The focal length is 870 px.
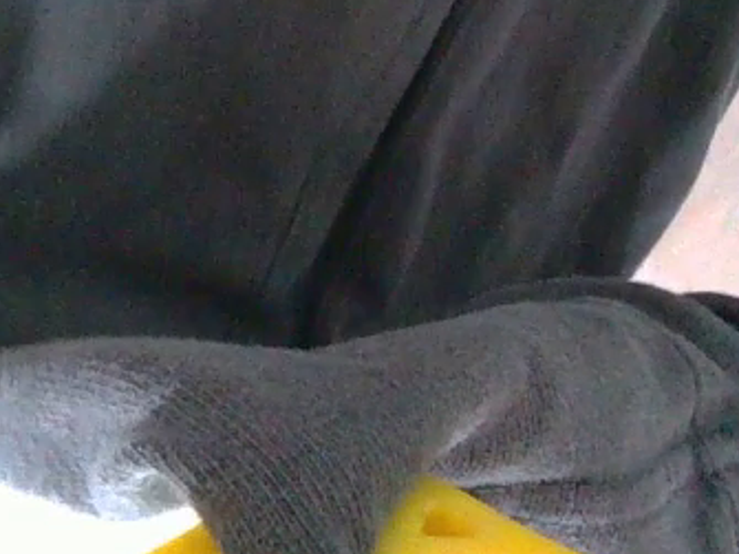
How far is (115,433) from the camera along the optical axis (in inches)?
3.36

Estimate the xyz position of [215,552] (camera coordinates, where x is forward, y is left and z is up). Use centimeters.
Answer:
(7.5, 1.3, -2.3)

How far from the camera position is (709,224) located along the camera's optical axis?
325 millimetres

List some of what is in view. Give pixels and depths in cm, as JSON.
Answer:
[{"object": "shirt", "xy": [320, 49], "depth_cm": 18.2}]

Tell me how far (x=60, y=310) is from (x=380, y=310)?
0.276 ft

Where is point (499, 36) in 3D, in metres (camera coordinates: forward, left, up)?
(0.205, -0.031, 0.058)

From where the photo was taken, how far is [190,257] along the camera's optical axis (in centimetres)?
19.3

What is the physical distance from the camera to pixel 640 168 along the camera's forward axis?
0.261 meters

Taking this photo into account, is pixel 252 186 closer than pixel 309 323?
Yes

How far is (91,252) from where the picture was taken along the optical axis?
7.00 inches

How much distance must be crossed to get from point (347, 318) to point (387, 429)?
14.0 cm

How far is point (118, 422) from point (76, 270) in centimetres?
9.9

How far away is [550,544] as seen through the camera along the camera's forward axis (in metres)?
0.077

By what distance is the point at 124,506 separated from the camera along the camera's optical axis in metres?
0.092

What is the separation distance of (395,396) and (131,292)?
11.0 centimetres

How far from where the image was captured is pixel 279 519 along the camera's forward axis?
7.4cm

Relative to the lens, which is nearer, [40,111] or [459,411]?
[459,411]

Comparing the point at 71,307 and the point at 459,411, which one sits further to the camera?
the point at 71,307
